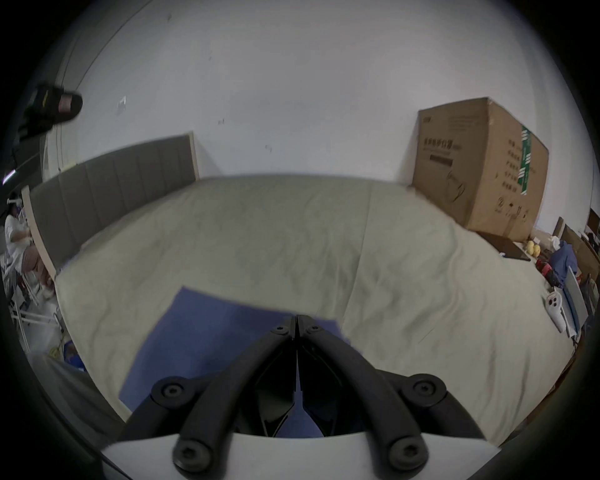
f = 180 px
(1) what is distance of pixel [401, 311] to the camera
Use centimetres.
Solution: 21.9 cm.
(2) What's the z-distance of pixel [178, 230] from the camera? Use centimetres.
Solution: 42.9 cm.
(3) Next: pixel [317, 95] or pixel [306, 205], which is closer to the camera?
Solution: Pixel [306, 205].
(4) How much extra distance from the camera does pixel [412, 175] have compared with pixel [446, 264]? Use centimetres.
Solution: 61.0 cm.
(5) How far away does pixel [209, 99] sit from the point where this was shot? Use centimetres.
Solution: 88.6 cm.
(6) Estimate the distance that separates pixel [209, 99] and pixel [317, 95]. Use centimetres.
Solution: 76.6 cm.
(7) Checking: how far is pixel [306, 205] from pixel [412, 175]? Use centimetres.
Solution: 82.0 cm.
